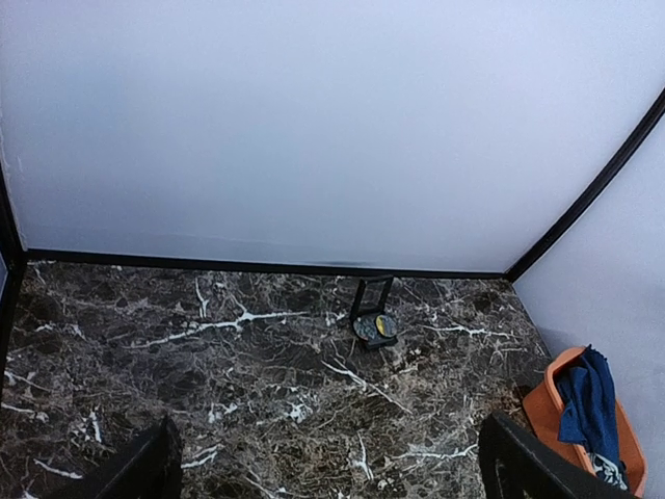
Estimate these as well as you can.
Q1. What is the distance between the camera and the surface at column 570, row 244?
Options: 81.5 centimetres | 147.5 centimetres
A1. 81.5 centimetres

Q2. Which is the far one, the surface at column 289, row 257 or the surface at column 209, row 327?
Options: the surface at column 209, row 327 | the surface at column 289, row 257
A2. the surface at column 289, row 257

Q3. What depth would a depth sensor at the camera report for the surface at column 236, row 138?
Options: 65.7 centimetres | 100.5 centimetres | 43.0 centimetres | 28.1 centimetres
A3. 43.0 centimetres

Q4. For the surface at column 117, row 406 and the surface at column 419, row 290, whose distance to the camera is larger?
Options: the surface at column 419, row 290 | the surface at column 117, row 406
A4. the surface at column 419, row 290

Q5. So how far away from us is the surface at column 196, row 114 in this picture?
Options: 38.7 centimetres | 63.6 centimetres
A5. 38.7 centimetres

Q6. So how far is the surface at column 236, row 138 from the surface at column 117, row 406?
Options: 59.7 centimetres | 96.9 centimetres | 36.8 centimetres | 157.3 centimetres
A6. 36.8 centimetres

